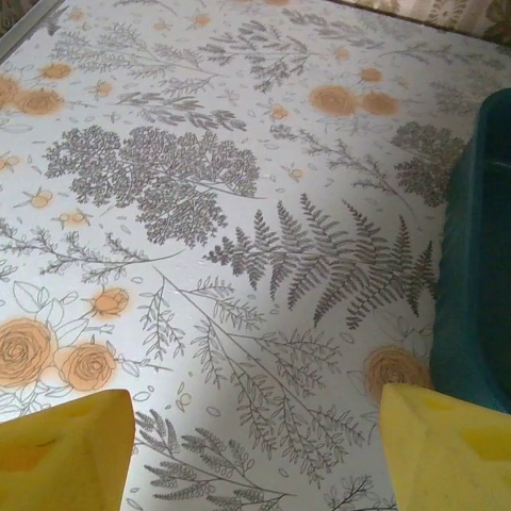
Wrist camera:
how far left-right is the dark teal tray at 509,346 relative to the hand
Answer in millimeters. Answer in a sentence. The lateral move that lines the hand up with the dark teal tray at 509,346 is 158 millimeters to the right.
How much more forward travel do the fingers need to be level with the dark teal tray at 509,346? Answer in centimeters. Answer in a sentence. Projected onto the approach axis, the distance from the fingertips to the dark teal tray at 509,346 comes to 13.5 centimeters.
